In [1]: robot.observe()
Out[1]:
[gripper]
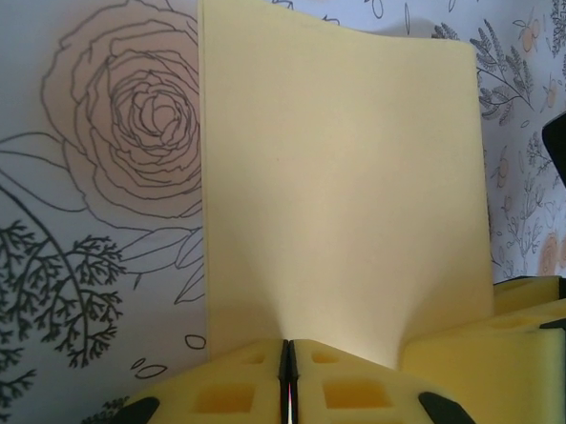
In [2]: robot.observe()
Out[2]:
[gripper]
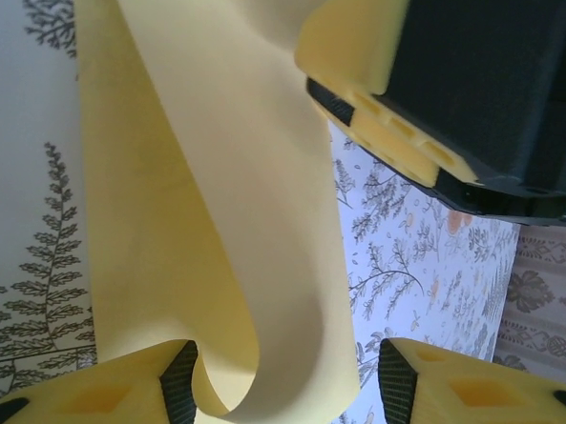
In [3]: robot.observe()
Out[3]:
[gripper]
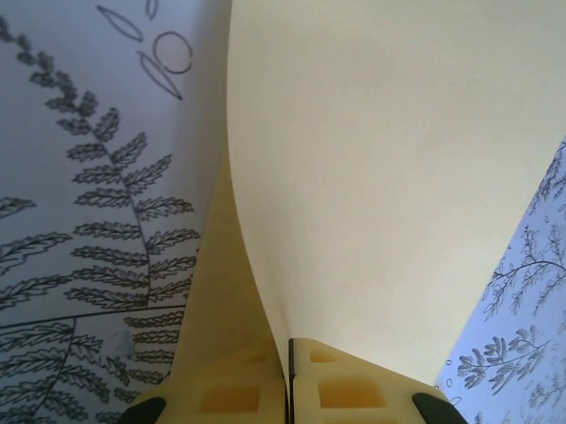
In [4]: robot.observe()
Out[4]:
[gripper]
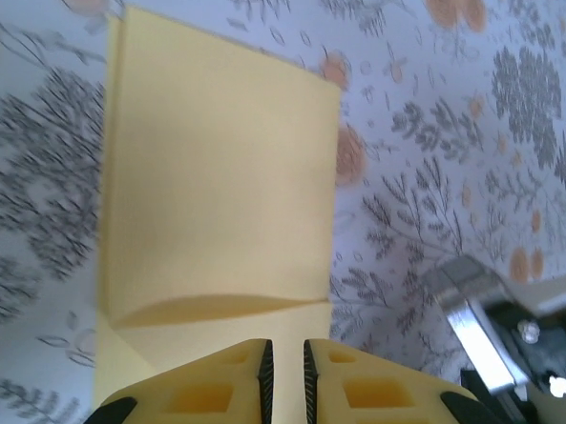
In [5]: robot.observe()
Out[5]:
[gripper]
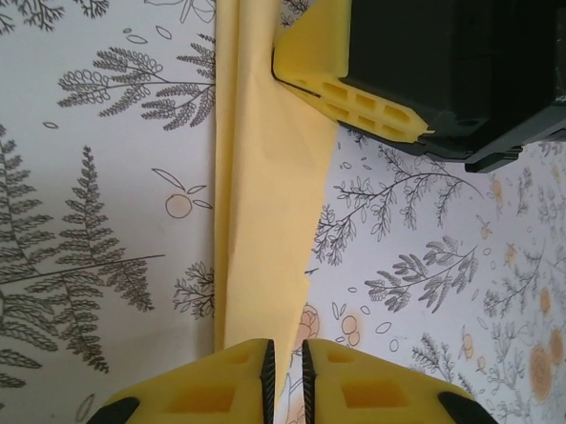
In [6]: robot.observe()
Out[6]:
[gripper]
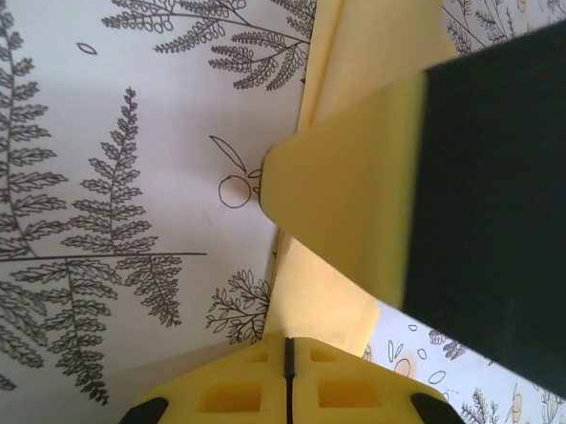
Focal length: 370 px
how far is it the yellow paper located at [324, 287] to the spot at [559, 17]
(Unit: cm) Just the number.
22.6
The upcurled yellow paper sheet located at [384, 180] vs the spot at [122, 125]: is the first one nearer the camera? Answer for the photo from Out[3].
no
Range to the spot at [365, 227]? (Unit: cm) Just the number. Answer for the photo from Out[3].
10.3
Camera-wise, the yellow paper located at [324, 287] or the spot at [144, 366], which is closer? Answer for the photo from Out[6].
spot at [144, 366]
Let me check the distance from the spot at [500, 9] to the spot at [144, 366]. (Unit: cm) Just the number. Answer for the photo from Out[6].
20.3
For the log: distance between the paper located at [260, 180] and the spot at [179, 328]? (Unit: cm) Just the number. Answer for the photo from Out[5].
5.8
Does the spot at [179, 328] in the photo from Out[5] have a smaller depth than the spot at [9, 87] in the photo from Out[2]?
no
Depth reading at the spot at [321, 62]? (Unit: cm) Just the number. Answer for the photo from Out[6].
10.5
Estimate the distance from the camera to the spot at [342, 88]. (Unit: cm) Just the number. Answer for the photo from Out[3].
8.9
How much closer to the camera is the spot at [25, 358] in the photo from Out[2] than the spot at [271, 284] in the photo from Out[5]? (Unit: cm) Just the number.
5.1
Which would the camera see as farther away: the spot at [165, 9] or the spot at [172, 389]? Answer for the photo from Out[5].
spot at [165, 9]
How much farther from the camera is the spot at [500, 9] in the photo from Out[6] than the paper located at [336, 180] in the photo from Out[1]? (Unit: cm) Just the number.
7.2
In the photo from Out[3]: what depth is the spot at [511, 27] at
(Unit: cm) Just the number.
13.0
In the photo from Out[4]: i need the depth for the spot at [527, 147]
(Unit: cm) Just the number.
31.4
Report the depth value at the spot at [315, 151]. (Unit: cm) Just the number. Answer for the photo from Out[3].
8.9
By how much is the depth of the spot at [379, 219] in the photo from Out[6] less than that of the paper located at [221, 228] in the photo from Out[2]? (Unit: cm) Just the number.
6.1
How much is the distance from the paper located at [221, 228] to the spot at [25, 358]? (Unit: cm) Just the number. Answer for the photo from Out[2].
5.9
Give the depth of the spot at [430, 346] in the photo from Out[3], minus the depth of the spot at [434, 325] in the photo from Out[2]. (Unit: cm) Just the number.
-17.6
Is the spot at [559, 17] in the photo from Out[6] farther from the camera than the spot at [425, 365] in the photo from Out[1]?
yes
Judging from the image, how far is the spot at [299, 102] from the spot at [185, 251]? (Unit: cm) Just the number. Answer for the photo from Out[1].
4.4
